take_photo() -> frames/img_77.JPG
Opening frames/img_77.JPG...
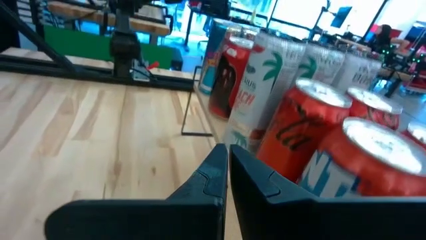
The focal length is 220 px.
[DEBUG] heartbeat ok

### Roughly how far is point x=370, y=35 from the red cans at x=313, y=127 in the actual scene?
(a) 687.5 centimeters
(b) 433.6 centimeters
b

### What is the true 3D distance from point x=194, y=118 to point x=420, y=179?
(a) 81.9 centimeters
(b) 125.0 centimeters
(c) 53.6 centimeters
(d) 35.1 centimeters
c

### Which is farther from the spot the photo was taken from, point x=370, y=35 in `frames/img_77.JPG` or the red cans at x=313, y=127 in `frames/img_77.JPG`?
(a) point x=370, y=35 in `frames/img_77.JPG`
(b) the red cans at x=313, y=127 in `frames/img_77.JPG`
a

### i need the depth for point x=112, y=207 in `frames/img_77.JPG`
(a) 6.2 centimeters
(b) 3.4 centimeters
b

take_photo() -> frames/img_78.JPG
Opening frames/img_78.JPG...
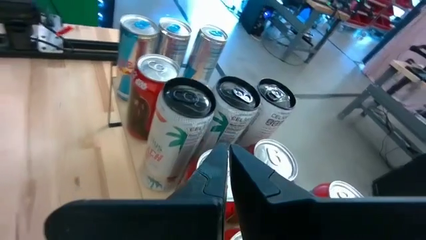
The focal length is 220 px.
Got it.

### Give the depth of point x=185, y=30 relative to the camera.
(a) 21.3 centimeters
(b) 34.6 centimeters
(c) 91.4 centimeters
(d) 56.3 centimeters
b

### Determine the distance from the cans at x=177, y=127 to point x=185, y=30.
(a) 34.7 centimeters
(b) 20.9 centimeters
b

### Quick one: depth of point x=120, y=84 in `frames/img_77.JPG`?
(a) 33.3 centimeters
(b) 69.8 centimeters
b

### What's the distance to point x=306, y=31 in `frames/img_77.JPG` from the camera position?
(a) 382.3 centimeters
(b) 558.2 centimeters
a

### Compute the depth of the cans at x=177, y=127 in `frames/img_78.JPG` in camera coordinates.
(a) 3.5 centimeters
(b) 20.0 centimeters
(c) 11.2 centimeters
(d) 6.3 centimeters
b

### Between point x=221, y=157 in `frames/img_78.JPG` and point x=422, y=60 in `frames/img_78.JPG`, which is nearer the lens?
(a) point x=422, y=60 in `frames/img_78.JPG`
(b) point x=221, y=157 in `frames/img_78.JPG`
b

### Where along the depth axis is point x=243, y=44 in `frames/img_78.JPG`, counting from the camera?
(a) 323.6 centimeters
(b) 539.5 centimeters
a

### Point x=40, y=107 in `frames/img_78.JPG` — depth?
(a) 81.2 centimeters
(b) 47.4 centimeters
b

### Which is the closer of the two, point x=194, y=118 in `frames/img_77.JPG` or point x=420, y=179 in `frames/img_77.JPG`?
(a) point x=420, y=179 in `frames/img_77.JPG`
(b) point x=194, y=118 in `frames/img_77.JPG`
a

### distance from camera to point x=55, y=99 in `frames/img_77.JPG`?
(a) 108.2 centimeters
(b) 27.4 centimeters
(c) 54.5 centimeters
c

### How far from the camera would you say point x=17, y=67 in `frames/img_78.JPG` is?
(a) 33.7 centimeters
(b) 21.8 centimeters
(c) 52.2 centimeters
c

